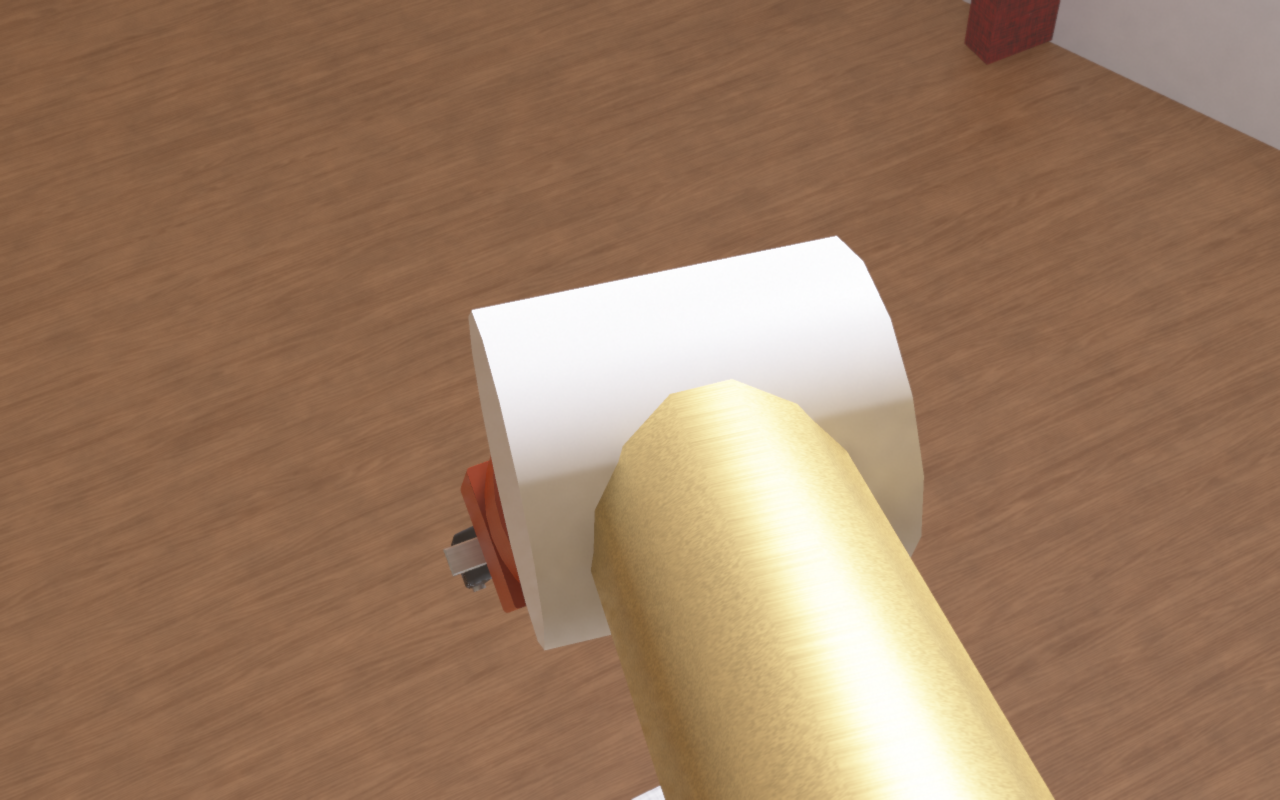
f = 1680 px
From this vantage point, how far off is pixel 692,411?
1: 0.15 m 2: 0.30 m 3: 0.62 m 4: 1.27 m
2
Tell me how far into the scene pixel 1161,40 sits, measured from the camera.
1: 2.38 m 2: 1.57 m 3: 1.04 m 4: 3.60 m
1
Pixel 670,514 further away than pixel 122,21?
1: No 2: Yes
1
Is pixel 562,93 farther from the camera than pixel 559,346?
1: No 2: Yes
2
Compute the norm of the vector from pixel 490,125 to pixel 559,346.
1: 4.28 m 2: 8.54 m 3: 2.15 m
3
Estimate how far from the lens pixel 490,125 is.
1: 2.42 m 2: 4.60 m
1
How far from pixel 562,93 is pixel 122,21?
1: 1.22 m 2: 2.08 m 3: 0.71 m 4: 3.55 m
3
